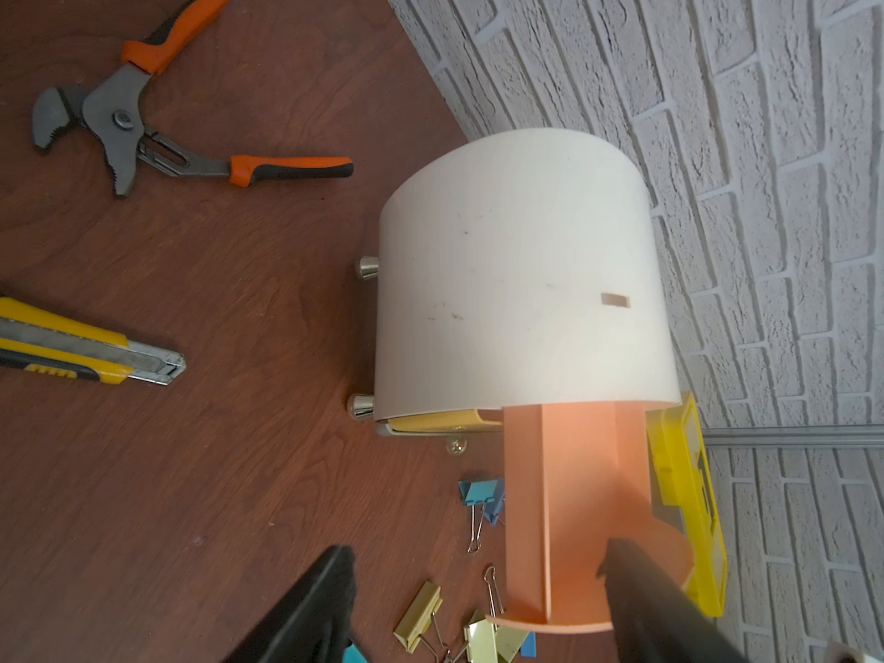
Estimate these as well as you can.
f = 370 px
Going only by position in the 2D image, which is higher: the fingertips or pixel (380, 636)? the fingertips
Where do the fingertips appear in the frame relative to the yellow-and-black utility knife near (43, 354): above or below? below
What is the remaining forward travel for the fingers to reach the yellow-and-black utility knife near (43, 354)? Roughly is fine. ~11 centimetres
